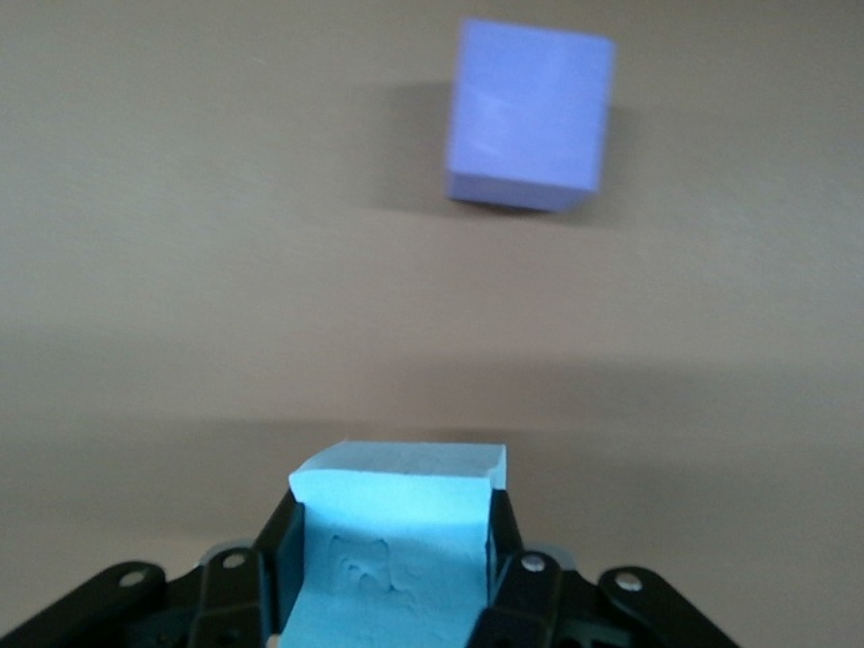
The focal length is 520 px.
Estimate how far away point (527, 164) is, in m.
0.206
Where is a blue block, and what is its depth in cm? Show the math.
Pixel: (532, 91)
Endpoints: (518, 207), (539, 29)
Apparent size = sqrt((539 - 518)^2 + (207 - 29)^2) = 179 px
Actual size ≈ 7.2 cm
Depth = focal length * actual size / apparent size = 520 * 7.2 / 179 = 20.9 cm
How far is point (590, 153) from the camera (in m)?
0.208
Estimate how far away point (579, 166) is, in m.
0.208
